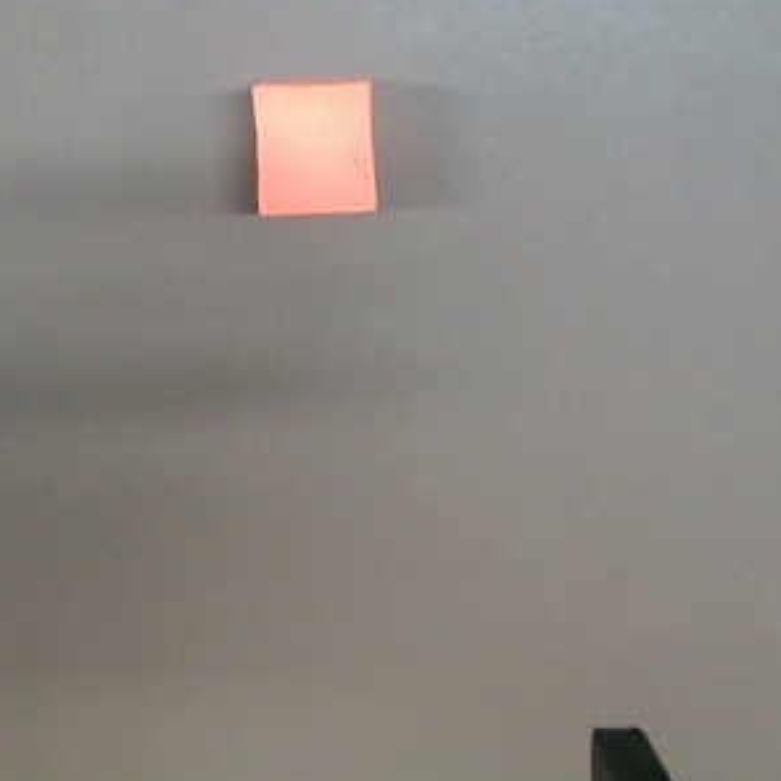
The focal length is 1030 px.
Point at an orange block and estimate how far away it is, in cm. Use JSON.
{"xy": [315, 125], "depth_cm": 50.4}
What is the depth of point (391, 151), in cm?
55.9
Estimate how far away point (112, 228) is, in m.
0.573
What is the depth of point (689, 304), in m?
0.583
